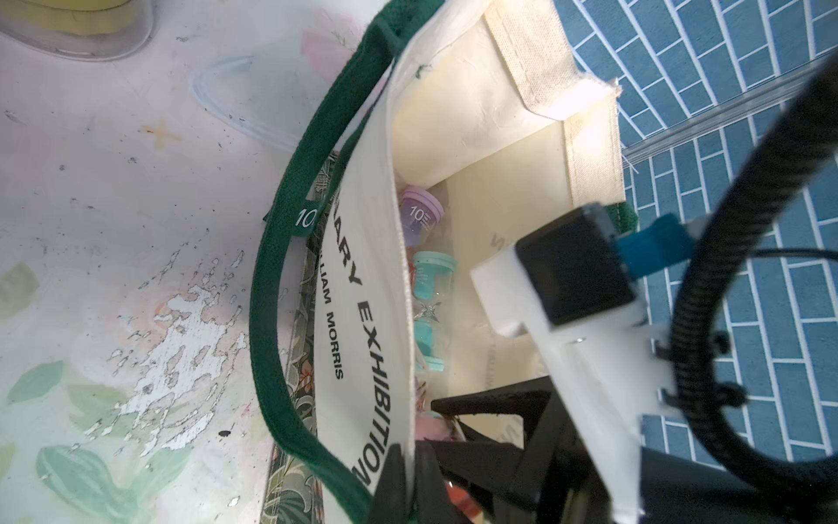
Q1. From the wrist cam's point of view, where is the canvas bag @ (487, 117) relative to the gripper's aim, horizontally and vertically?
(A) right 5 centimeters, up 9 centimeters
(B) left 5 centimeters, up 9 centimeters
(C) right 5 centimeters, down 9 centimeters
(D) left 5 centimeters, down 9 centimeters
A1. (A)

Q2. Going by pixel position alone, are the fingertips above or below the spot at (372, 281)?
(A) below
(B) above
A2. (A)

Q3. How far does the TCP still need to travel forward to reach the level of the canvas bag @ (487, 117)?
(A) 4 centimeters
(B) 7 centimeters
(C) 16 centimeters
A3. (C)

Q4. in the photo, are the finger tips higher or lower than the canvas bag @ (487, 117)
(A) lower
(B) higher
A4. (A)

